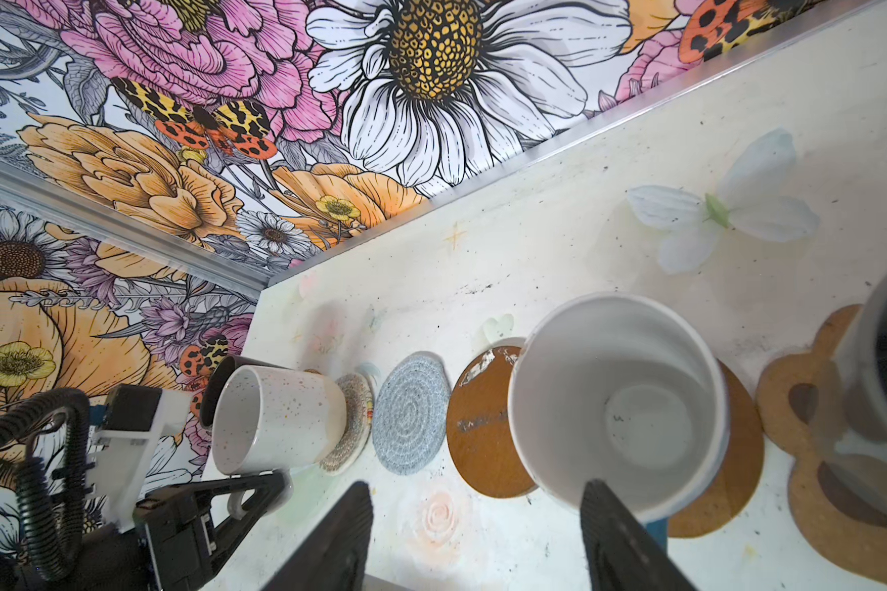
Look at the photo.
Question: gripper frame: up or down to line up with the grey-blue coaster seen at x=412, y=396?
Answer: down

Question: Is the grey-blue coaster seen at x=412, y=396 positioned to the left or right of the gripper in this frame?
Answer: left

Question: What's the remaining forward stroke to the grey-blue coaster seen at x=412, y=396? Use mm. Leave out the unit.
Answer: 209

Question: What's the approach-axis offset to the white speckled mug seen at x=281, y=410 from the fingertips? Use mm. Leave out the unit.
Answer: 176

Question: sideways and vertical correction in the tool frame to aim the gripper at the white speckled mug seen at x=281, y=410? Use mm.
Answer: left by 173; down by 131

